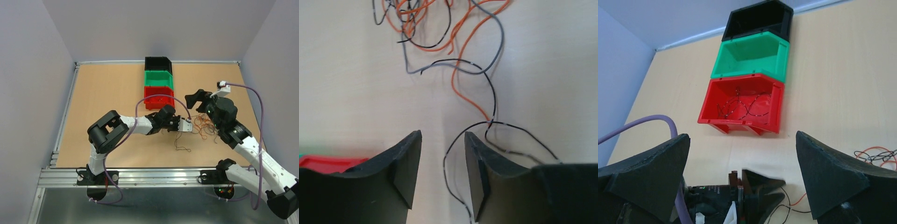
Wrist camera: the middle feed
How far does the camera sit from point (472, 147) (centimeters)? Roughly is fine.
11 cm
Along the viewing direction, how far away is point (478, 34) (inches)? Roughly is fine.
7 in
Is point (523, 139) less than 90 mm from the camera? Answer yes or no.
no
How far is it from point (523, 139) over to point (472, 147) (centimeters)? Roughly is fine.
7 cm
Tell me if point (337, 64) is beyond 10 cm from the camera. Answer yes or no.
yes
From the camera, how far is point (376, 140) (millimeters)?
225 mm
